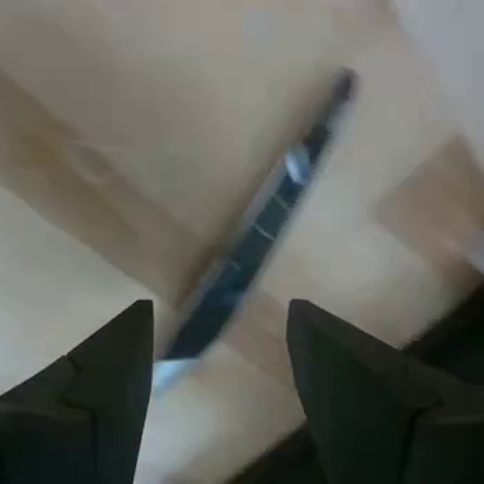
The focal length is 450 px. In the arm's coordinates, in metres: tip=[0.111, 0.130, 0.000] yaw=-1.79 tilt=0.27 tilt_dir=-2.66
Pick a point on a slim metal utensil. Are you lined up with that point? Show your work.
Slim metal utensil: pixel (266, 245)
Going straight down, the gripper lands at: (203, 264)
Error right in the picture ≈ 0.019 m
Error up in the picture ≈ 0.004 m
Picture right, in the arm's axes = (cos(yaw), sin(yaw)) = (cos(-1.79), sin(-1.79)) = (-0.217, -0.976)
Picture up, in the arm's axes = (-sin(yaw), cos(yaw)) = (0.976, -0.217)
Move = error right * picture right + error up * picture up = 0.019 * (-0.217, -0.976) + 0.004 * (0.976, -0.217) = (0.000, -0.019) m
Target = tip + move = (0.111, 0.130) + (0.000, -0.019) = (0.111, 0.111) m
Length of the move = sqrt(0.000^2 + (-0.019)^2) = 0.019 m
Lined up (within 0.02 m)? 0.019 < 0.02, so yes
